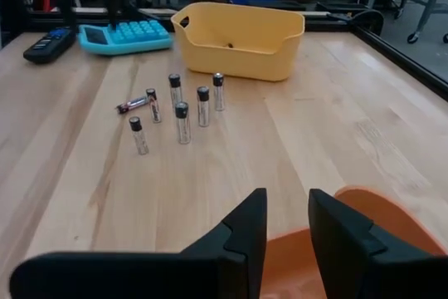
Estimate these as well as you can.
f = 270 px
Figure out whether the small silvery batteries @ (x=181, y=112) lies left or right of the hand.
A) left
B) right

A)

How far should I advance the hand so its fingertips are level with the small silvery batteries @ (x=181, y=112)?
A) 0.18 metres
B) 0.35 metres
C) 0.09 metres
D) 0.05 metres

A)

